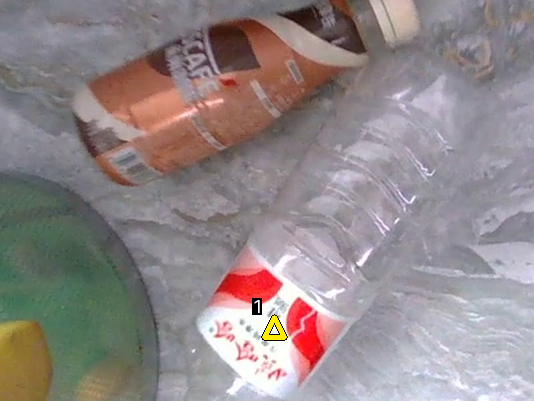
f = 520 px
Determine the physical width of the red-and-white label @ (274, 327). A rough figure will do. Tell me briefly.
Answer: The red-and-white label @ (274, 327) is roughly 0.05 m across.
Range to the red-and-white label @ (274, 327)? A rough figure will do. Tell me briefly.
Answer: The camera is separated from the red-and-white label @ (274, 327) by 0.22 m.
